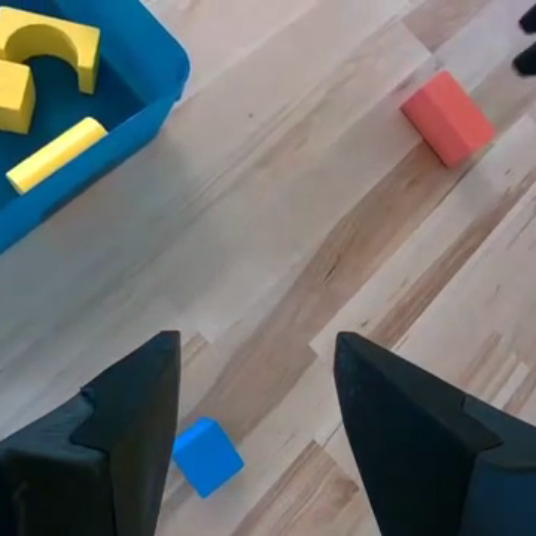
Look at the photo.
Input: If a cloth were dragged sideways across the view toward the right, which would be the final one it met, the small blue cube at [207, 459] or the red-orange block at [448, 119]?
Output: the red-orange block
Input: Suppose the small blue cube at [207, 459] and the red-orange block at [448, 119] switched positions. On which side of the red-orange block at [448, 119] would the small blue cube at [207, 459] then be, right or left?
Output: right
